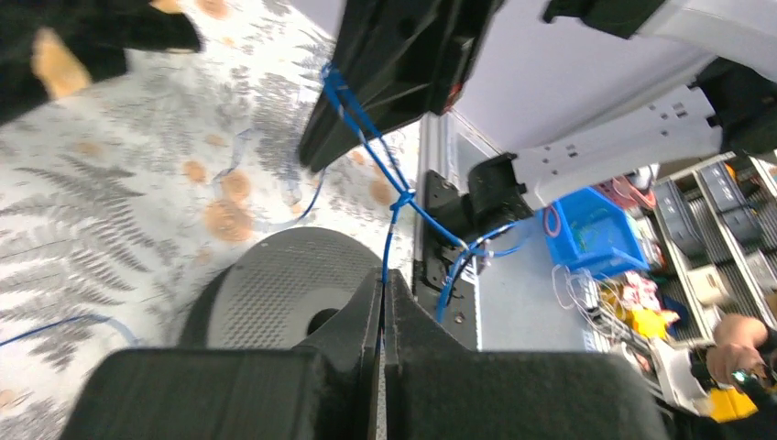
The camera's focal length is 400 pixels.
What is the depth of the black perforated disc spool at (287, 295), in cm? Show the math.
Physical span ≈ 7.3 cm
Opposite edges: (250, 249), (310, 323)
Apparent span = √((310 − 250)² + (323 − 249)²) = 95 px
Distance = focal length × physical span / apparent span = 400 × 7.3 / 95 = 30.7 cm
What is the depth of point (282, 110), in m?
0.47
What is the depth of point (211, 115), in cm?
40.1
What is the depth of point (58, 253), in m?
0.27
